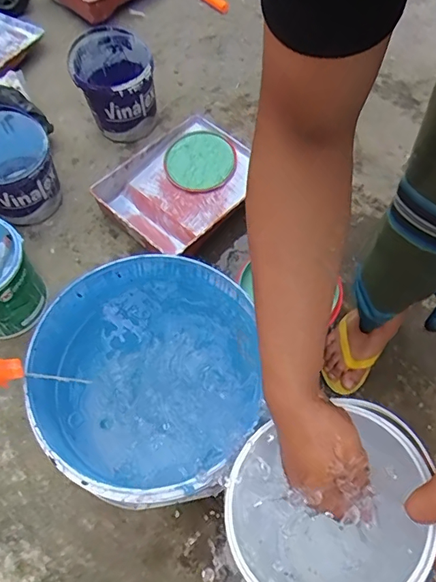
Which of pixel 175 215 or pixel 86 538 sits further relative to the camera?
pixel 175 215

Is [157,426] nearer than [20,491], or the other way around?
[157,426]

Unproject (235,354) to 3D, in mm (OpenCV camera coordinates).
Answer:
(25, 90, 655)

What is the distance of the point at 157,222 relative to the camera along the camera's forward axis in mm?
1101

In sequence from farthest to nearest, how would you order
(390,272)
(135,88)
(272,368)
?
(135,88), (390,272), (272,368)

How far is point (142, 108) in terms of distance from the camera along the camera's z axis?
1131 millimetres

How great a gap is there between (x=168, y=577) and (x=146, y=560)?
0.155 feet

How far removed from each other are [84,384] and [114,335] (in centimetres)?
7.9

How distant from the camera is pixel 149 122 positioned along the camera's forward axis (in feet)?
3.967

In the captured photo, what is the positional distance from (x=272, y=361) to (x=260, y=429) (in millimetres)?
117

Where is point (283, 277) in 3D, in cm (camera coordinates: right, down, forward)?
(5.4, -1.1, 38.3)

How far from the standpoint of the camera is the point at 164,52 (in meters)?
1.363

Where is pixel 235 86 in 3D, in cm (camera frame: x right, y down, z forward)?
(4.8, -56.4, 127.8)

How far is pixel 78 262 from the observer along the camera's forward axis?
1068 millimetres

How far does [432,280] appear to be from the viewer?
694mm

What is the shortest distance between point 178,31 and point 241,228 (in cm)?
70.3

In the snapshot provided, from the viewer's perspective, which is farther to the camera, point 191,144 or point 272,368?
point 191,144

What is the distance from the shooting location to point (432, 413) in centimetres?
90.9

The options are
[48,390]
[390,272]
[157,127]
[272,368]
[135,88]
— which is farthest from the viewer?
[157,127]

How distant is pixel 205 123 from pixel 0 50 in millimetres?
663

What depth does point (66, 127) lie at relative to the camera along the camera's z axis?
1.225m

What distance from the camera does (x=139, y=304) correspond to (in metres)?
0.690

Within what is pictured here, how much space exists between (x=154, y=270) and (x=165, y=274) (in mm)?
18
